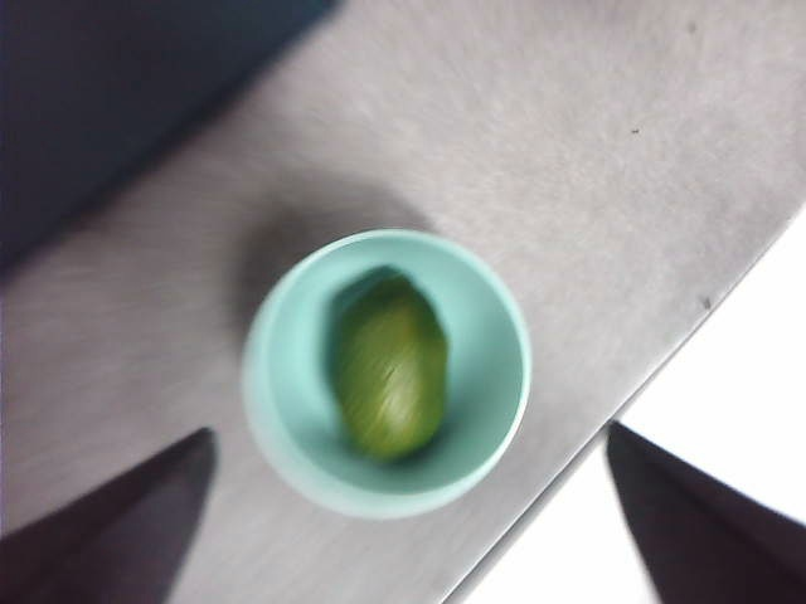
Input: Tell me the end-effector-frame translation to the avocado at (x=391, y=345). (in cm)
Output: Shift 1.1 cm left, 3.7 cm down and 12.9 cm forward.
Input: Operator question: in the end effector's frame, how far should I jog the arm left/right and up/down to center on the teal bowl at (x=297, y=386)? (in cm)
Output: It's 5.6 cm left and 6.2 cm down.
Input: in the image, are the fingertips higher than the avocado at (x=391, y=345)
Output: No.
